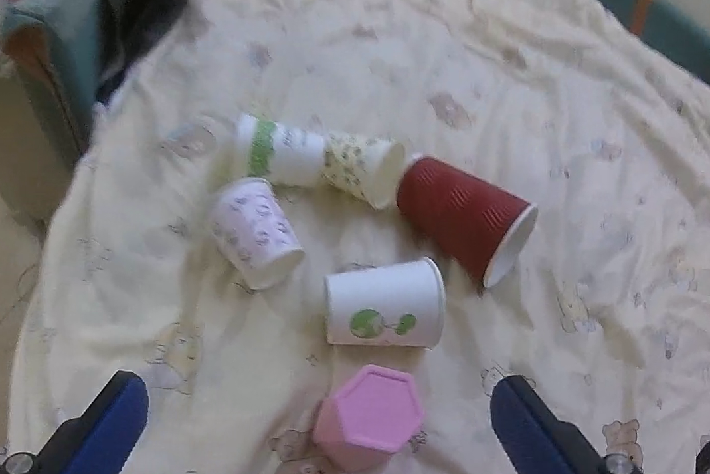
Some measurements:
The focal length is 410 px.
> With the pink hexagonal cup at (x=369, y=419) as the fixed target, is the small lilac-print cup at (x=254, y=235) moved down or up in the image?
Down.
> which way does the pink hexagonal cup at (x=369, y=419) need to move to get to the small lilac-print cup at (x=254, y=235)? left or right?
Left.
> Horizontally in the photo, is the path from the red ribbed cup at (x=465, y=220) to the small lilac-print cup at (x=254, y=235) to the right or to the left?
Left.
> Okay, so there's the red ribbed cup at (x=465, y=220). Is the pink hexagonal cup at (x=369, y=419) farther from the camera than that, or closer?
Closer.
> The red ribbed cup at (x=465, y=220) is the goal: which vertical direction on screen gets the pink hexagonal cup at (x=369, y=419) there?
Up.
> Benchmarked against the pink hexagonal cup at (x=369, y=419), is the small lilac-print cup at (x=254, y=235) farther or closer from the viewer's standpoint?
Farther.
